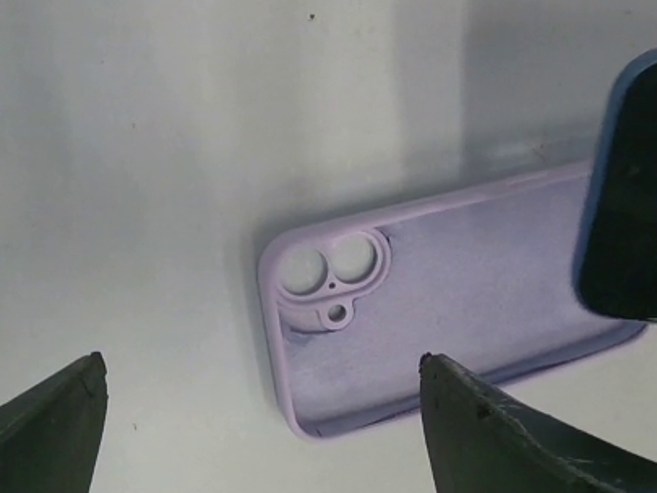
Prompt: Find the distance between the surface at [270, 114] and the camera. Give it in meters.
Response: Roughly 0.189 m

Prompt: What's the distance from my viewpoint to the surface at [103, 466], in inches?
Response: Roughly 7.6 in

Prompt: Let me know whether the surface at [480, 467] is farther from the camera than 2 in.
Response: Yes

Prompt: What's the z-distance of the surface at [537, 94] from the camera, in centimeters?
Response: Roughly 22.0 cm

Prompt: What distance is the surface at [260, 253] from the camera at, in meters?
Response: Roughly 0.198 m

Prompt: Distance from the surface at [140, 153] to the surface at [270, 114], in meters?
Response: Roughly 0.040 m

